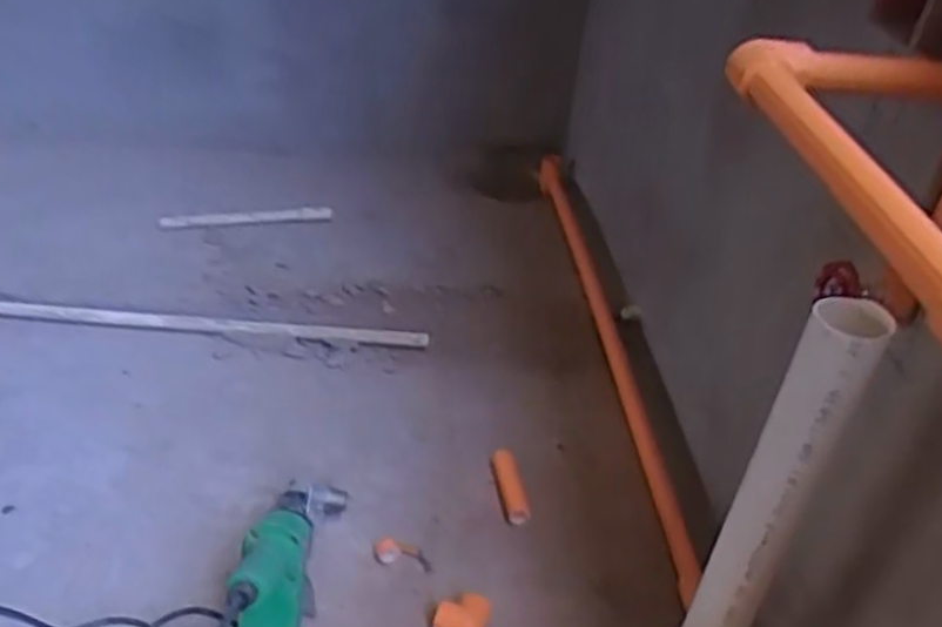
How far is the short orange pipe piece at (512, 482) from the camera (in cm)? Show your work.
Opposite edges: (500, 448), (520, 525)
True size: about 9.6 cm
Apparent size = sqrt((520 - 500)^2 + (525 - 448)^2) = 80 px
Focal length: about 920 px
Distance from the camera = focal length * true size / apparent size = 920 * 9.6 / 80 = 110.4 cm
